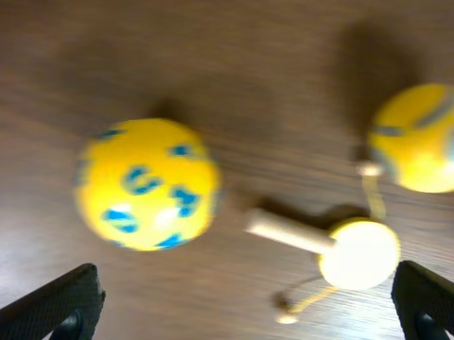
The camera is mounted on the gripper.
lateral and vertical fingertip move to the ball at (148, 185) (mm) ... 41 to the left / 12 up
forward gap from the gripper tips along the gripper's axis to the ball at (148, 185) (mm) ... 39
